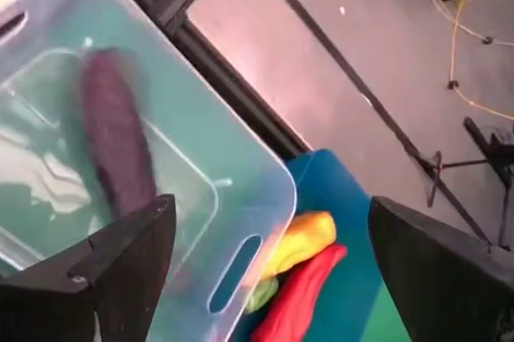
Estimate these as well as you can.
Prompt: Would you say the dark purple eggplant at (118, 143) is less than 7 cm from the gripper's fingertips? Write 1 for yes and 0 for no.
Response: 0

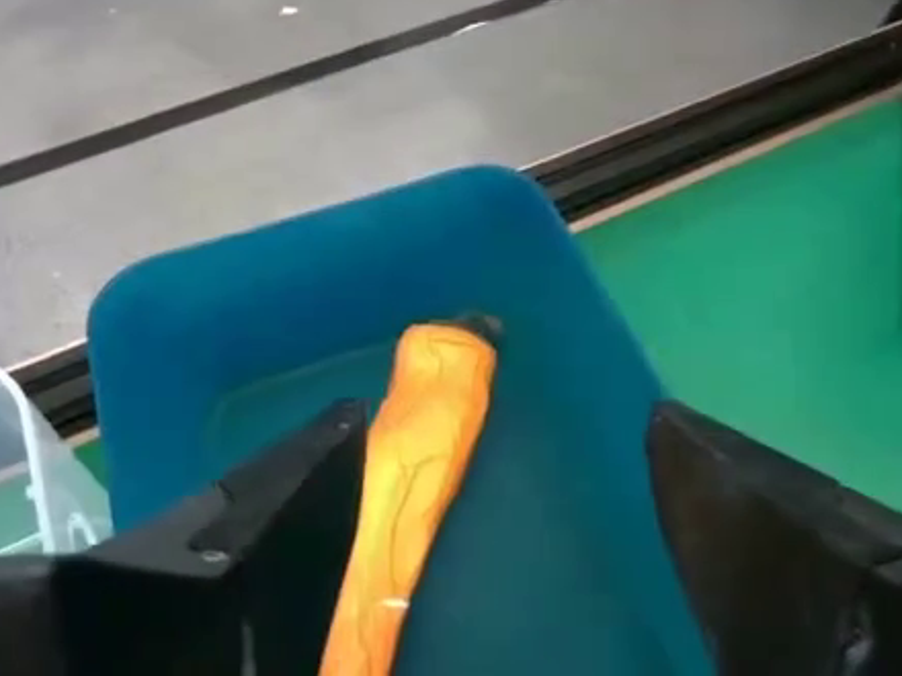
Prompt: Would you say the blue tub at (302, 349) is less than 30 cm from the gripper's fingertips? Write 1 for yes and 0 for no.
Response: 1

